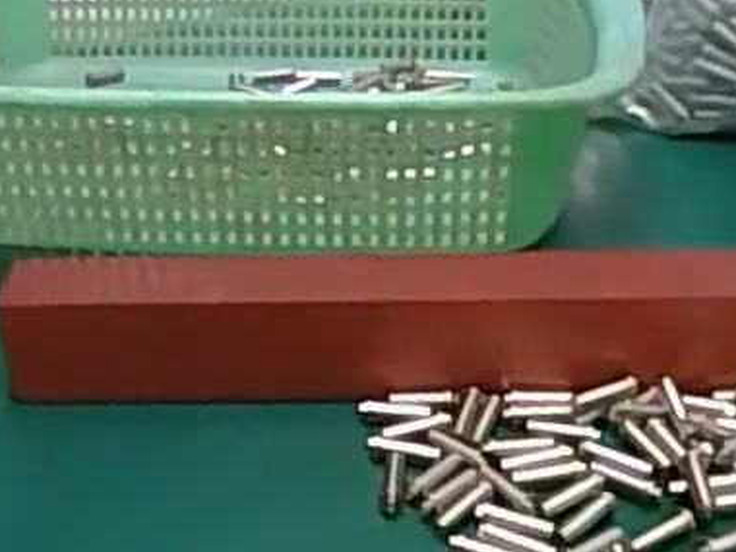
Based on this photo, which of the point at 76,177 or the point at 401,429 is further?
the point at 76,177

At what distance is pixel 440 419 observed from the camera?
37.9 centimetres

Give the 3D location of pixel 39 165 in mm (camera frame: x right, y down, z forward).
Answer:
(-110, -37, 414)

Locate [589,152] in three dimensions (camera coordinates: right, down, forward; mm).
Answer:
(105, -59, 596)

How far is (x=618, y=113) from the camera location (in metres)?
0.556

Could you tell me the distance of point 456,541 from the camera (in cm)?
33.5

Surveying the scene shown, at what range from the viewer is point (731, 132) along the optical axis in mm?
538

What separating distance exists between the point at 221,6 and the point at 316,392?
0.261 meters

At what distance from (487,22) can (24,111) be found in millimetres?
252

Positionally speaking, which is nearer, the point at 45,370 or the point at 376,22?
the point at 45,370

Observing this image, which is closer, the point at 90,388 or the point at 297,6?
the point at 90,388

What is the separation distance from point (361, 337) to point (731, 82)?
22.9 centimetres

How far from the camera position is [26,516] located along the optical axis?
0.373 meters

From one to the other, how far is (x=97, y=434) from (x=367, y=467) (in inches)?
3.43

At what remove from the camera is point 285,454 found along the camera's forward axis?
37.5 cm

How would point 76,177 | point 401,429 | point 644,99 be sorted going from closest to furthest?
1. point 401,429
2. point 76,177
3. point 644,99

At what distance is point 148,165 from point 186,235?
0.031 meters

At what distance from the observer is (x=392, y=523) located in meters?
0.348

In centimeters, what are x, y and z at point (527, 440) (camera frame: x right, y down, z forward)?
(4.6, 4.8, 36.9)

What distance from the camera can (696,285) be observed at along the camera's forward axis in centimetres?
37.1

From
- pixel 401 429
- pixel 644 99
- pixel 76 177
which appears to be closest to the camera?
pixel 401 429

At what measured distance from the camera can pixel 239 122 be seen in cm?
39.9

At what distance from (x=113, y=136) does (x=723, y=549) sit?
8.77 inches
